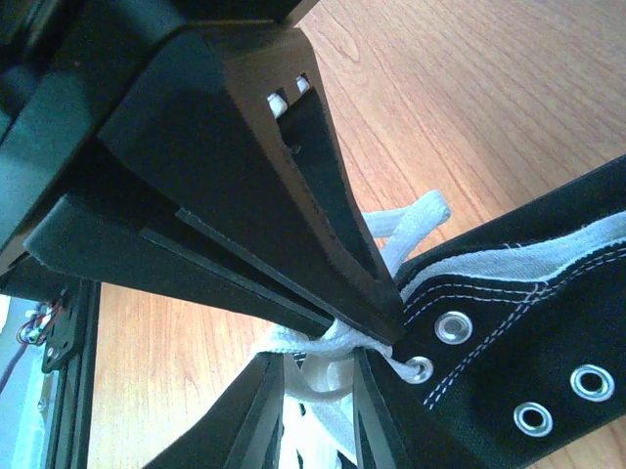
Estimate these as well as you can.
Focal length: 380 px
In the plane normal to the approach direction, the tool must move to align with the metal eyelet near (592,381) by 7 cm to the right and 0 cm down.
